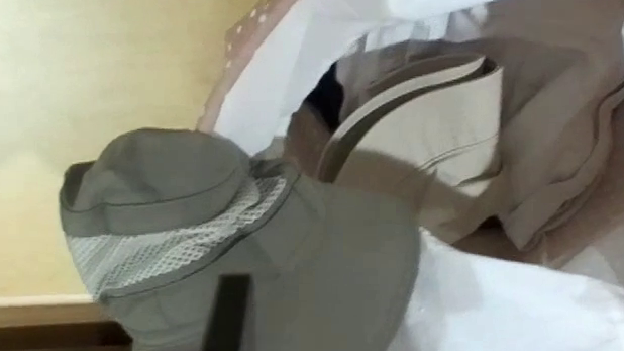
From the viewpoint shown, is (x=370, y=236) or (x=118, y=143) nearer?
(x=118, y=143)

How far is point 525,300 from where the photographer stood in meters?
0.459

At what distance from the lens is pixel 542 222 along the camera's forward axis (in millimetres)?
717

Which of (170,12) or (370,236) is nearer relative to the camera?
(370,236)

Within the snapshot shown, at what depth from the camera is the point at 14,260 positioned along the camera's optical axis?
94.2 cm

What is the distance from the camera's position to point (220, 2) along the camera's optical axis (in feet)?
2.618

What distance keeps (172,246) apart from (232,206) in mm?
36

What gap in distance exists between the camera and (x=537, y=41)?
0.645 m

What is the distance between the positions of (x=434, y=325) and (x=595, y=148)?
322 millimetres

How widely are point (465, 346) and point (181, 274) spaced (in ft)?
0.657

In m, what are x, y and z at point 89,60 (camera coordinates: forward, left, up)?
(0.833, 0.246, 0.126)

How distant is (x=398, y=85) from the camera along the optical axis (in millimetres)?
654

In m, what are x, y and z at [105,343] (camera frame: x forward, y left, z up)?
(1.461, 0.412, -0.335)

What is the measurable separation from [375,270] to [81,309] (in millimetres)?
1147

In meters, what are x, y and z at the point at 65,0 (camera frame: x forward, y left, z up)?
(0.812, 0.264, 0.186)

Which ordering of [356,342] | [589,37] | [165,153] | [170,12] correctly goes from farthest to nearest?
[170,12]
[589,37]
[356,342]
[165,153]

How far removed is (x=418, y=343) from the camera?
0.473 meters

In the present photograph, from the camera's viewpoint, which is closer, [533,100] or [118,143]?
[118,143]

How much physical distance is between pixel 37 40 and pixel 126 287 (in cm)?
54.0

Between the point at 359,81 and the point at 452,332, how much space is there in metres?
0.314

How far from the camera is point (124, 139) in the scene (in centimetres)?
38.3

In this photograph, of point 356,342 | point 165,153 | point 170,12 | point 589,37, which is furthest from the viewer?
point 170,12

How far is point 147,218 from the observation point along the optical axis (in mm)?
356
